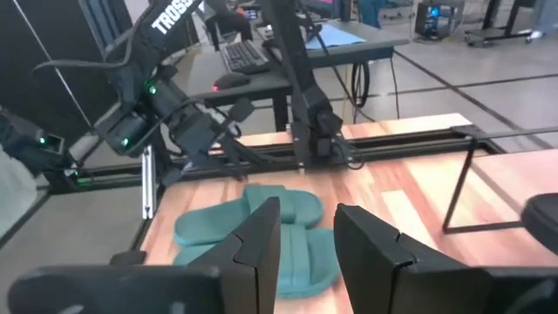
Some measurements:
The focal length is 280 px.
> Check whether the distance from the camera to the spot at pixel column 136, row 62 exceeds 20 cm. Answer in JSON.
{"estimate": true}
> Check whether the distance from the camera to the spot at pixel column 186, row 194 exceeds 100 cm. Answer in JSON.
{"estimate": false}
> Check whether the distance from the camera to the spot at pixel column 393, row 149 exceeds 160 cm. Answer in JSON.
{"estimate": false}
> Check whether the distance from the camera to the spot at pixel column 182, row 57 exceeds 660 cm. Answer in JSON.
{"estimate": false}
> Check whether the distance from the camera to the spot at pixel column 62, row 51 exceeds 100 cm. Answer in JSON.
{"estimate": true}
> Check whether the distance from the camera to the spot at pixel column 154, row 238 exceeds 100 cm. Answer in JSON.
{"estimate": false}
